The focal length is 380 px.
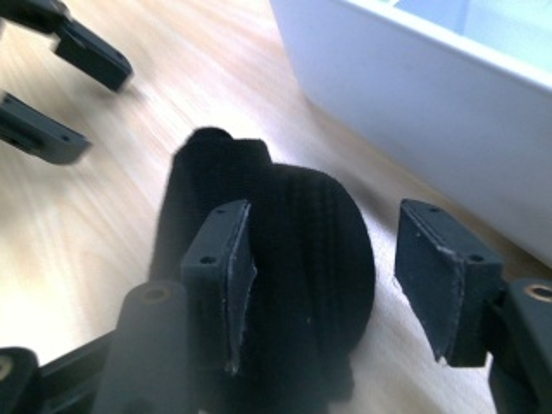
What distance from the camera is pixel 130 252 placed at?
7.00 inches

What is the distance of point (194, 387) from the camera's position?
0.050m

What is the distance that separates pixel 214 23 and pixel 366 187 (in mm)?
162

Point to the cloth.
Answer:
(288, 194)

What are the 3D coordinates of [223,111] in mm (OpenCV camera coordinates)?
(-29, -52, 207)

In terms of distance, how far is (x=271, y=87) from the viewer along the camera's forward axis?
206 mm

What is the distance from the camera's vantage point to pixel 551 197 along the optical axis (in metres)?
0.098

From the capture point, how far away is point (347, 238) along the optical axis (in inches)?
4.71

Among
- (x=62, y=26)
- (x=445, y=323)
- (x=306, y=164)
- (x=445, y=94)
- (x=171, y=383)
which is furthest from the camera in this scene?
(x=62, y=26)

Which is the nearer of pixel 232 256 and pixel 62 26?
pixel 232 256

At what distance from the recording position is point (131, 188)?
0.646 ft

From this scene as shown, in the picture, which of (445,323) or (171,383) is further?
(445,323)

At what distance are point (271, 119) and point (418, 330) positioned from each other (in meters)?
0.121

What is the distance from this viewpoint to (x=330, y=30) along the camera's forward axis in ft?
0.401

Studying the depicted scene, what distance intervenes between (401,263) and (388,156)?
78mm

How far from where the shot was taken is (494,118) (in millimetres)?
92

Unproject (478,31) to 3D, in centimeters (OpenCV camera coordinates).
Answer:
(9.3, -8.0, 16.7)

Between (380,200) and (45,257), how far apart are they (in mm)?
163
